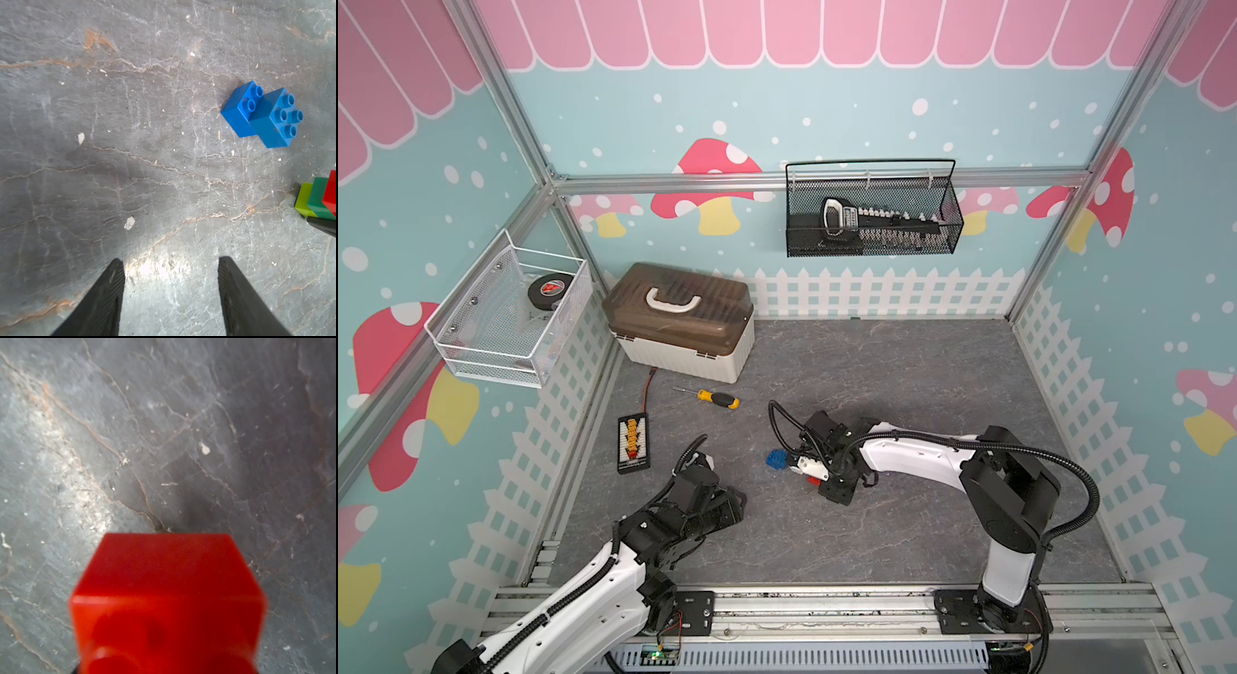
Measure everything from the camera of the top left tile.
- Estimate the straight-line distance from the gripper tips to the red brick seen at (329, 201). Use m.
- Approximately 0.162 meters.
